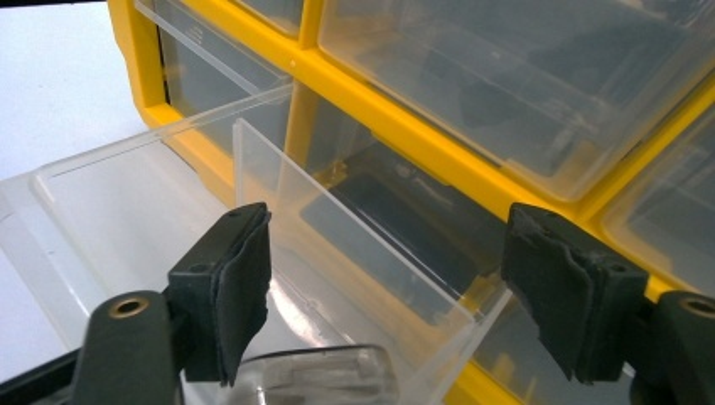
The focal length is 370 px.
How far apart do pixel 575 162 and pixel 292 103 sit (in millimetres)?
113

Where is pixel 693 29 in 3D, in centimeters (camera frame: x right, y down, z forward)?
(7.4, -3.8, 8.0)

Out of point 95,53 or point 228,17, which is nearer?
point 228,17

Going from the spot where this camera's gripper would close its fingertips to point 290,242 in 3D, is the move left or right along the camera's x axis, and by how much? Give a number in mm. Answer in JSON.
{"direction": "left", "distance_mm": 39}

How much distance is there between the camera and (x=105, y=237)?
20.3 centimetres

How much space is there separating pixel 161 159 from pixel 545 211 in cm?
24.3

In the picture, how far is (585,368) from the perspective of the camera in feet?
0.234

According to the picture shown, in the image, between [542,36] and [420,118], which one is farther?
[420,118]

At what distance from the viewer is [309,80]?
0.499 ft

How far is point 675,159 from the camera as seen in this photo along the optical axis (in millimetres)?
93

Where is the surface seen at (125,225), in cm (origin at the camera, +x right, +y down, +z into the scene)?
(-13.4, 1.3, 21.1)

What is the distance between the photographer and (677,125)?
0.090 metres

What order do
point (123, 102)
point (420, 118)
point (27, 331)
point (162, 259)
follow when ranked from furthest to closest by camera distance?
1. point (123, 102)
2. point (162, 259)
3. point (27, 331)
4. point (420, 118)

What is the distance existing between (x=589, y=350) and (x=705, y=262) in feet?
0.196

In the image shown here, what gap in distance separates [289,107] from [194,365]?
0.120 metres

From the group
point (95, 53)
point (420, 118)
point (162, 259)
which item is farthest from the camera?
point (95, 53)

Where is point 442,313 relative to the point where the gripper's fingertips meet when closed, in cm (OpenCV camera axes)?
(1.8, 2.8, 0.2)

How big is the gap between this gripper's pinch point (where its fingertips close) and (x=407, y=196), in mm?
48

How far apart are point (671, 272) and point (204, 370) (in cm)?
12.6

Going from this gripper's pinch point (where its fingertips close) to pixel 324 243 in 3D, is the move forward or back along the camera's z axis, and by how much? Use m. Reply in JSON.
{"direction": "forward", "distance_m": 0.033}

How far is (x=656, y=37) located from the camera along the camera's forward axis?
8.5 centimetres

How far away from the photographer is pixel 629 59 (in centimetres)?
9.0

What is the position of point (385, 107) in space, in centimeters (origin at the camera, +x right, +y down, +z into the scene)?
(1.1, -3.6, 13.8)

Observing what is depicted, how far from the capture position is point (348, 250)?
13.5cm

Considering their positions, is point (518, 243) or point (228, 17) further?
point (228, 17)

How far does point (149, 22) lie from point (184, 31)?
1.85 inches

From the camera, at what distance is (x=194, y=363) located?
68 mm
